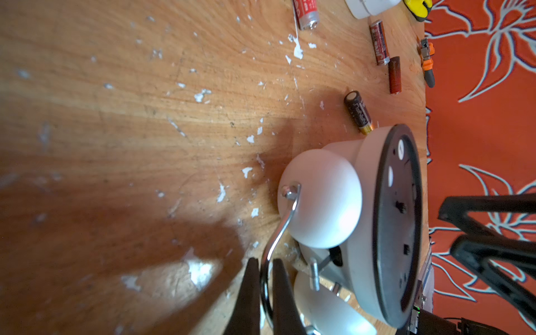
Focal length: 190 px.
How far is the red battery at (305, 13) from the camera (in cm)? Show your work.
Real size ≈ 1.4 cm
Endpoints: (296, 15), (317, 11)
Apparent size = √((317 - 296)² + (15 - 11)²) = 21 px
Depth = focal length · real size / apparent size = 190 · 1.4 / 21 = 12.7 cm
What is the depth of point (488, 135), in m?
0.472
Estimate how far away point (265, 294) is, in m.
0.084
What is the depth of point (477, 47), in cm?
47.7
